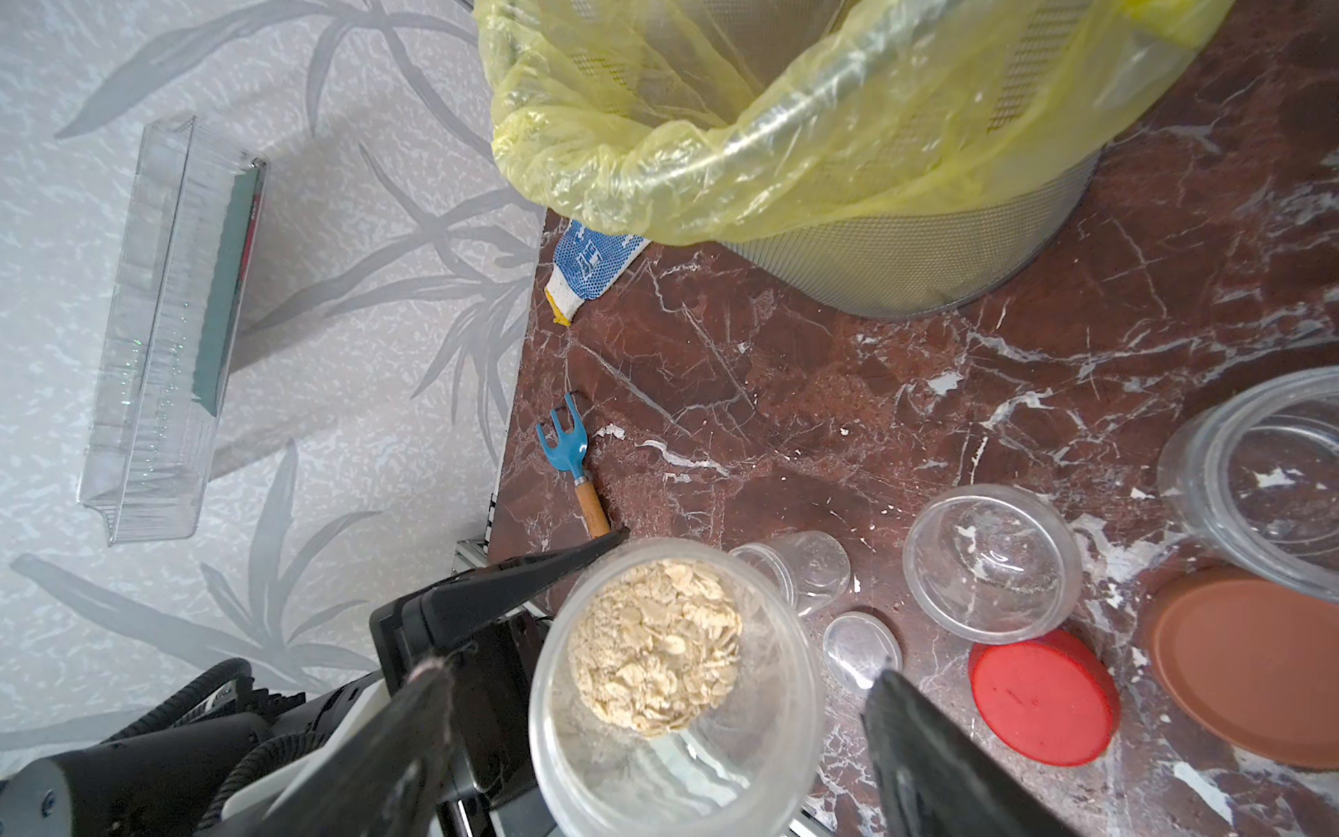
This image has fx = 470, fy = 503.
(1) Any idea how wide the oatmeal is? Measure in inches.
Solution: 2.2
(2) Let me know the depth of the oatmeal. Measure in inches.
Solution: 6.1
